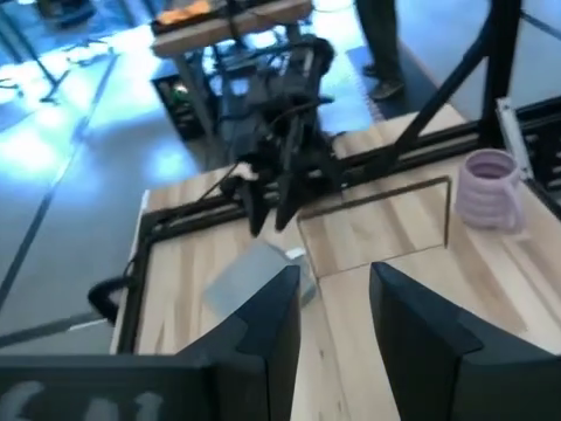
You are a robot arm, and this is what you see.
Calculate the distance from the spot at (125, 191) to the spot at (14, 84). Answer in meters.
3.42 m.
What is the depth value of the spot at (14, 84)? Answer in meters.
4.93 m.
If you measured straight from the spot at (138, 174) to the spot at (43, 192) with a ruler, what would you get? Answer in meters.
0.85 m.
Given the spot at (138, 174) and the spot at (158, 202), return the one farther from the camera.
The spot at (138, 174).
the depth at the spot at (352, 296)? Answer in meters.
0.60 m.
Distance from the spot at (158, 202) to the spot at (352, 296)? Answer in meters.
0.54 m.
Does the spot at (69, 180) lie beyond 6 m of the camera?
No.
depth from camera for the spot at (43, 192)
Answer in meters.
3.09 m.
